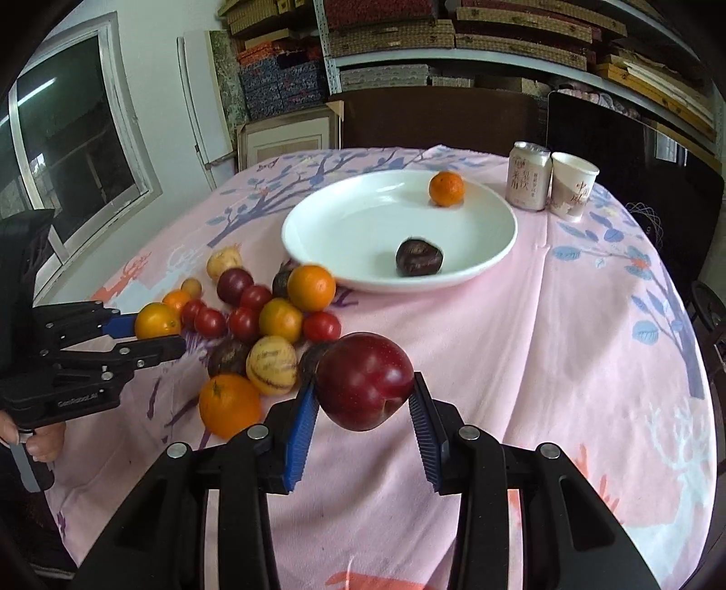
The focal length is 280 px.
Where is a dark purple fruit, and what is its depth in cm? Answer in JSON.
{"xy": [419, 258], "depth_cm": 23.2}
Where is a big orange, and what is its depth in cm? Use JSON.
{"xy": [311, 287], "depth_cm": 19.4}
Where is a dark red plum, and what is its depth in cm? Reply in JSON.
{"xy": [365, 381], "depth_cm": 9.6}
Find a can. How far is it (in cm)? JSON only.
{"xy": [529, 176], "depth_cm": 29.3}
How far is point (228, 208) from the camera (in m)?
0.452
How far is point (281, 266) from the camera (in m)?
0.293
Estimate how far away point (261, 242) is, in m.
0.340
